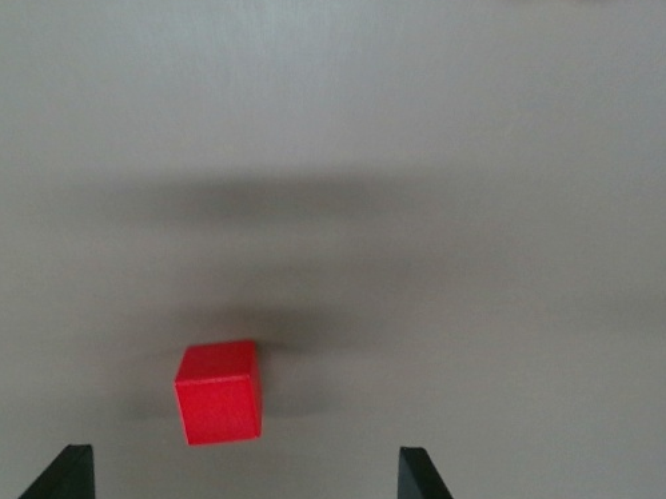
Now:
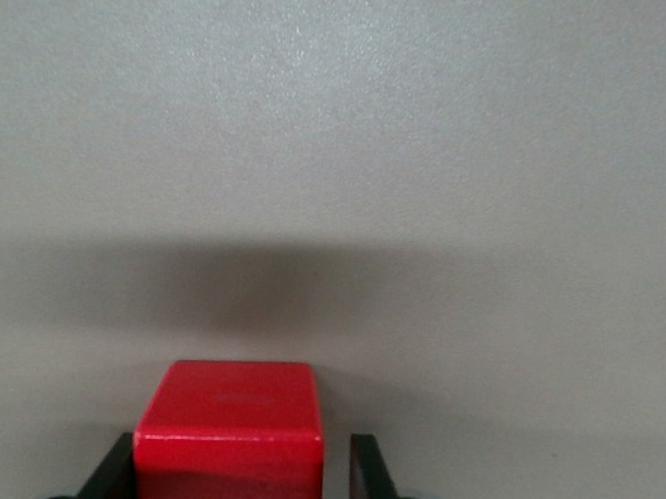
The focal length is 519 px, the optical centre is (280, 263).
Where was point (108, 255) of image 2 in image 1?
[157, 298]
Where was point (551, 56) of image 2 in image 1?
[355, 190]
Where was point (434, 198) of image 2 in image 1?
[307, 258]
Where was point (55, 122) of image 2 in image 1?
[125, 241]
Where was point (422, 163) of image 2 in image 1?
[299, 243]
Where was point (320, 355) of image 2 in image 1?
[263, 334]
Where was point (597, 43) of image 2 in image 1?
[375, 182]
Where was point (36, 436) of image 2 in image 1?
[131, 383]
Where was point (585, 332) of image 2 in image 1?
[391, 313]
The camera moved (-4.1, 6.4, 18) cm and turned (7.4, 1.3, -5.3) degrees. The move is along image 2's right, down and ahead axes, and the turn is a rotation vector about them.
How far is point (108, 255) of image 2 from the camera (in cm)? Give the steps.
In image 1: (157, 298)
Lens distortion: small
With the camera's turn undone = (157, 298) rotated by (-7.4, -1.3, 5.3) degrees = (137, 354)
Parallax in y = 354 - 255 = 99 px
Pixels from centre = 354 - 263 = 91 px
Depth = (focal length * move down - pixels from centre * move ahead) / parallax = (519 * 6.4 - 91 * 18) / 99 = (3321.6 - 1638) / 99 = 1683.6 / 99 = 17.0 cm
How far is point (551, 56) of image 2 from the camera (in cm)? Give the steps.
In image 1: (355, 190)
Lens distortion: small
With the camera's turn undone = (355, 190) rotated by (-7.4, -1.3, 5.3) degrees = (346, 264)
Parallax in y = 264 - 56 = 208 px
Pixels from centre = 264 - 263 = 1 px
Depth = (focal length * move down - pixels from centre * move ahead) / parallax = (519 * 6.4 - 1 * 18) / 208 = (3321.6 - 18) / 208 = 3303.6 / 208 = 15.9 cm
